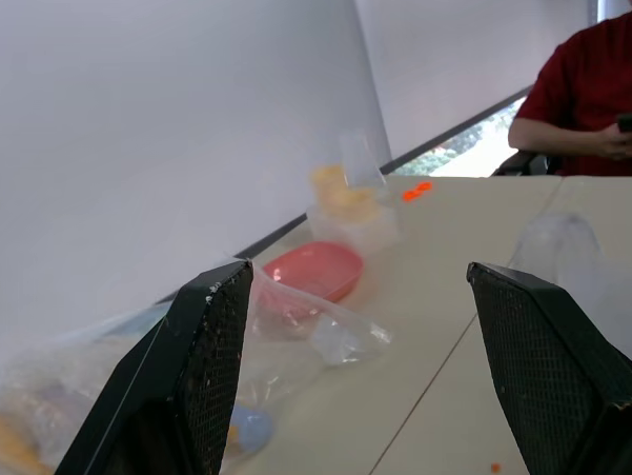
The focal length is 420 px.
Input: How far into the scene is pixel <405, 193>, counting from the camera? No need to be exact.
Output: Around 72 centimetres.
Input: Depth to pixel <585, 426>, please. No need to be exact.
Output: Somewhere near 6 centimetres.
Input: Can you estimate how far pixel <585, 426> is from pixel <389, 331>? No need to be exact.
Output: About 37 centimetres.
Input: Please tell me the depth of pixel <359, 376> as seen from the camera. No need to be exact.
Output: Close to 38 centimetres.
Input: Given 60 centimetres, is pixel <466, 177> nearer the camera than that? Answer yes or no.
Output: no
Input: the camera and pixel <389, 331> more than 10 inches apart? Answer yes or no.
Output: yes
